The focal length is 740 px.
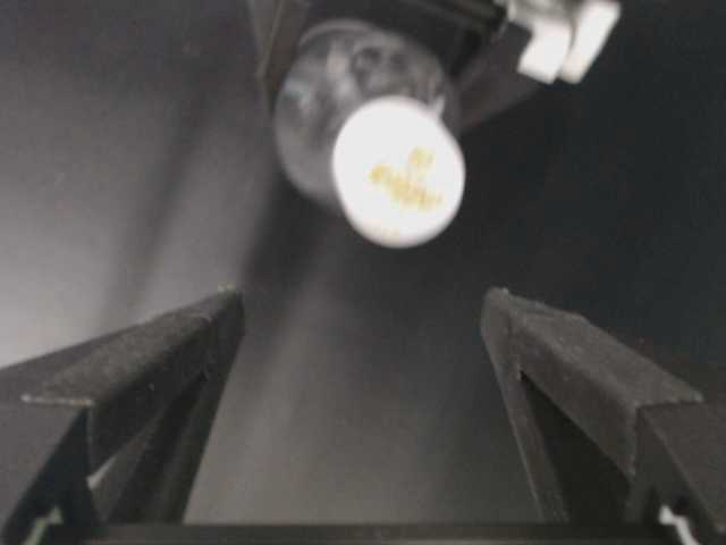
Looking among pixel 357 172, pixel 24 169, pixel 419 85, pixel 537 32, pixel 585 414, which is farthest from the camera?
pixel 24 169

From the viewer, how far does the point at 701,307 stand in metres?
0.412

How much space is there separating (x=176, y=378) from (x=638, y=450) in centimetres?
6.9

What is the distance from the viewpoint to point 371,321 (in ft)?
1.323

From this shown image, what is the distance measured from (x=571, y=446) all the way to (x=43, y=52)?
32.2cm

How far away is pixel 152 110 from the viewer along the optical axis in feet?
1.183

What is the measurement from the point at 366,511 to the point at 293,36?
28.2 cm

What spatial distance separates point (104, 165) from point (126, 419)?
296 millimetres

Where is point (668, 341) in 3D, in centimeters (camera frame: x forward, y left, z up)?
(41.8, -17.6, -3.3)

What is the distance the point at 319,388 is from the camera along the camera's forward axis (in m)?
0.414

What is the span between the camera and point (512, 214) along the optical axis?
390 mm

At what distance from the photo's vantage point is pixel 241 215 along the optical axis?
380 millimetres

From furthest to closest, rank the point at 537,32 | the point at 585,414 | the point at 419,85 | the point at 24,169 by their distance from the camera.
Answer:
1. the point at 24,169
2. the point at 537,32
3. the point at 419,85
4. the point at 585,414

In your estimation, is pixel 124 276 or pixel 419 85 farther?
pixel 124 276

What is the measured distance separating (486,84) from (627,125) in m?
0.126

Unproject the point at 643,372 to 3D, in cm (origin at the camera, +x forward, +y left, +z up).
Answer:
(9.8, -3.8, -1.2)

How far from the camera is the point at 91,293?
388mm

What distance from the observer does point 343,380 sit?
0.413 metres

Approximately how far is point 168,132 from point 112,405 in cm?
29.3

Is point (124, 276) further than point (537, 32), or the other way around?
point (124, 276)

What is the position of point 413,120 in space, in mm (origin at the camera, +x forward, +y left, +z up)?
(179, -13, 39)

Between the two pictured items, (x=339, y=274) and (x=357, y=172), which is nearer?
(x=357, y=172)

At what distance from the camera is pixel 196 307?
0.449 ft
